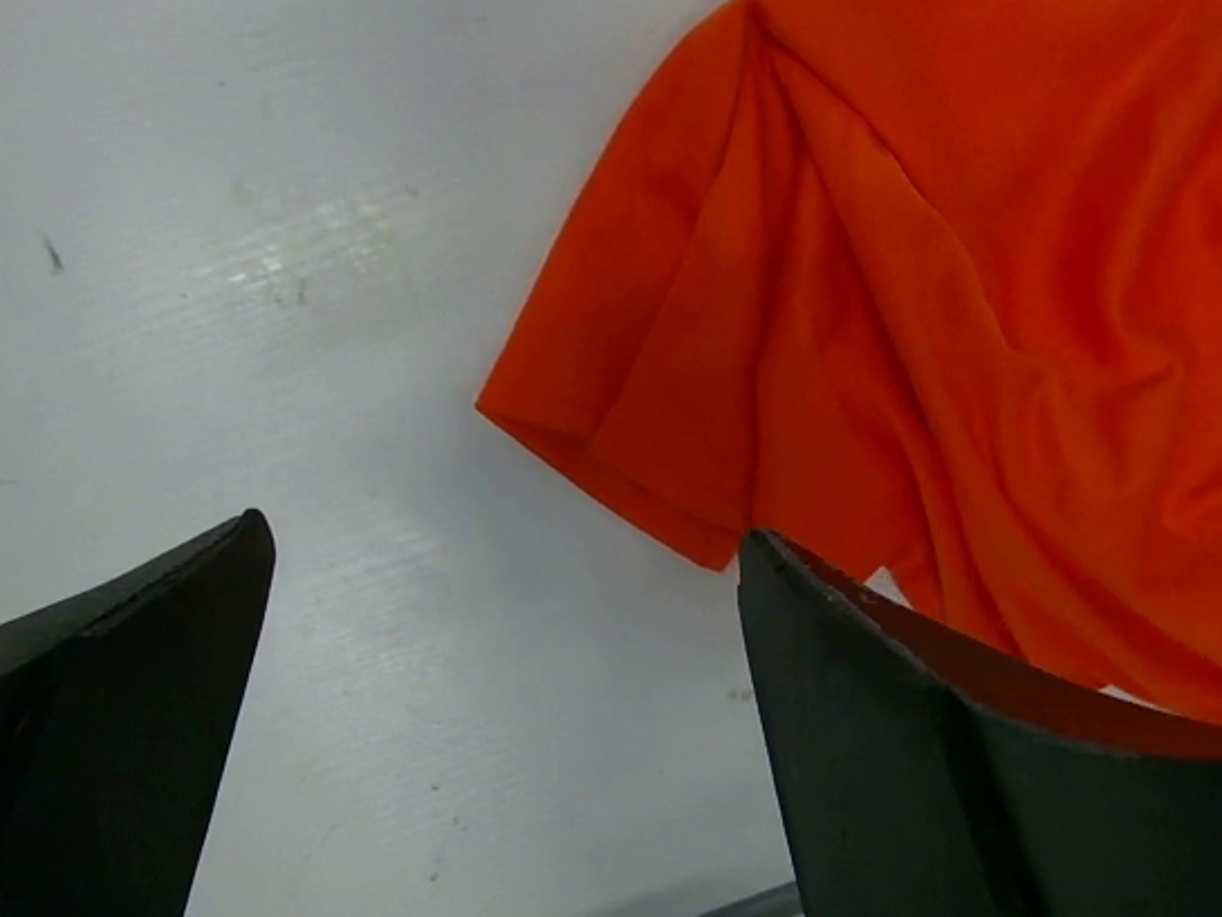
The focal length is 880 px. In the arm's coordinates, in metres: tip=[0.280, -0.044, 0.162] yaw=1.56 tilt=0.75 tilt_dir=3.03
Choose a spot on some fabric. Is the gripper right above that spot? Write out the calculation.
Fabric: pixel (895, 292)
Going straight down, the gripper lands at: (480, 431)
Offset right in the image ≈ 0.124 m
Offset up in the image ≈ 0.047 m
Image right, in the arm's axes = (cos(yaw), sin(yaw)) = (cos(1.56), sin(1.56)) = (0.011, 1.000)
Image up, in the arm's axes = (-sin(yaw), cos(yaw)) = (-1.000, 0.011)
Move = offset right * image right + offset up * image up = 0.124 * (0.011, 1.000) + 0.047 * (-1.000, 0.011) = (-0.046, 0.125) m
New position = tip + move = (0.280, -0.044) + (-0.046, 0.125) = (0.234, 0.081) m
Distance to move = sqrt((-0.046)^2 + 0.125^2) = 0.133 m
Lined up (within 0.02 m)? 0.133 >= 0.02, so no
